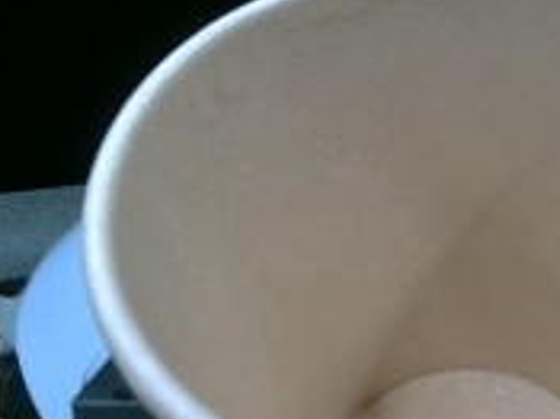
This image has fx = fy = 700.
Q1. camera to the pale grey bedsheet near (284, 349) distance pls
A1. Not in frame

Q2. If I'm looking through this camera, how far away is the empty cup near (497, 279)?
A2. 135 millimeters

